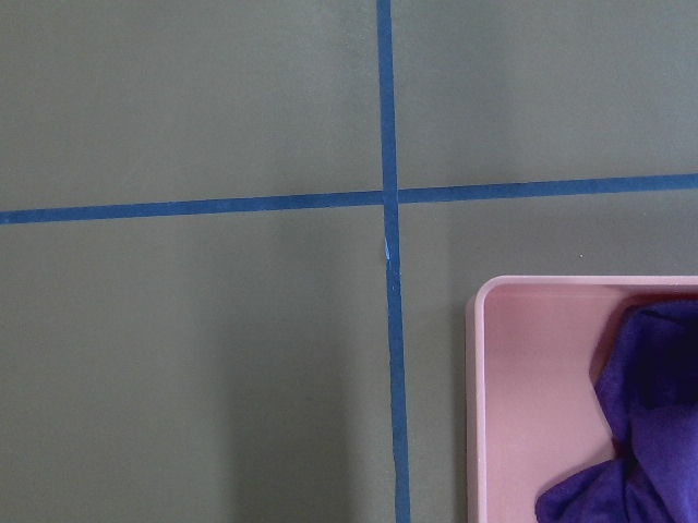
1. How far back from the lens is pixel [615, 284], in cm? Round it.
approximately 26 centimeters
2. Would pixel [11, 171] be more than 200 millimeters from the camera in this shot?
yes
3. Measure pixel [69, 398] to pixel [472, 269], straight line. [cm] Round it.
approximately 31 centimeters
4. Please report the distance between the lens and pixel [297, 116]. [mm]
approximately 367 millimeters
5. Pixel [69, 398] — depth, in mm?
approximately 371 millimeters
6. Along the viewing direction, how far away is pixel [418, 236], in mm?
approximately 355 millimeters
